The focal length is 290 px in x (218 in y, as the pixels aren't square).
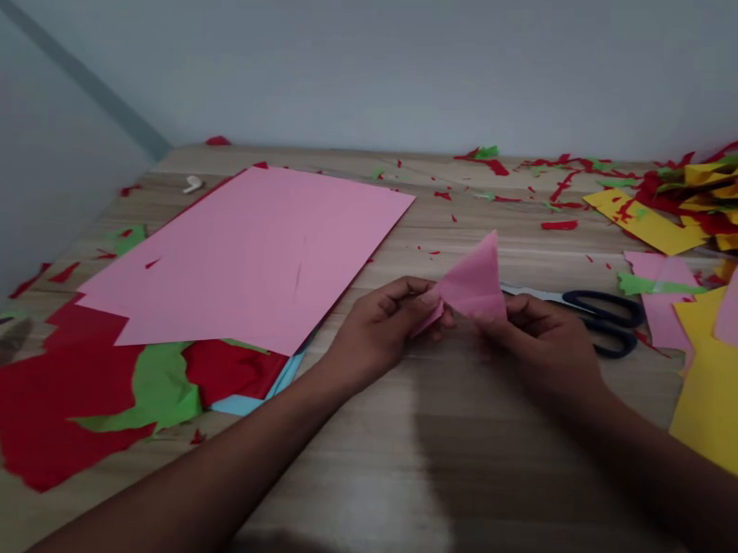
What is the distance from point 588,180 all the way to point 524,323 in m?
0.333

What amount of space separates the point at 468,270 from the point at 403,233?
0.178m

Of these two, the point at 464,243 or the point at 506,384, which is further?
the point at 464,243

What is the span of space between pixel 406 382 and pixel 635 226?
1.194 ft

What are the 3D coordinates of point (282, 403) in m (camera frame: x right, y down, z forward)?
(-0.053, 0.109, 0.202)

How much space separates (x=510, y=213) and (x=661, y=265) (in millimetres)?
190

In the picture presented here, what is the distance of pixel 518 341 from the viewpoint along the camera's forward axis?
0.185m

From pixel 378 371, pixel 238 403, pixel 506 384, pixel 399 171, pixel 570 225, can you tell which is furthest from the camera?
pixel 399 171

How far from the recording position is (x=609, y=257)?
287 millimetres

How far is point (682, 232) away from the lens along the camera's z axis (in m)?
0.288

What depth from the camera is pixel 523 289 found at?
0.274 metres

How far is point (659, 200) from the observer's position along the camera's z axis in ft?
1.056

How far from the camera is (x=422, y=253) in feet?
1.094

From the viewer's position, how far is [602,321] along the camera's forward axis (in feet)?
0.782

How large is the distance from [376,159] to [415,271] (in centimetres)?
26.4

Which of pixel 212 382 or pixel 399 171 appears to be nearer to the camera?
pixel 212 382

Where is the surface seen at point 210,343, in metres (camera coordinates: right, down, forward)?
(-0.135, 0.080, 0.293)

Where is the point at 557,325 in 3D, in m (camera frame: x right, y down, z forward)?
(0.139, 0.048, 0.191)

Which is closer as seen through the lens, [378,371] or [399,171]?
[378,371]

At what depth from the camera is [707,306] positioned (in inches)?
9.01

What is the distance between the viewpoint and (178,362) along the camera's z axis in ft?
0.961

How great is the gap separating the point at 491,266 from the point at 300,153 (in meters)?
0.431

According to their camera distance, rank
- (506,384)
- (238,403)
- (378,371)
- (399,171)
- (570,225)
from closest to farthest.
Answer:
(378,371) → (506,384) → (238,403) → (570,225) → (399,171)
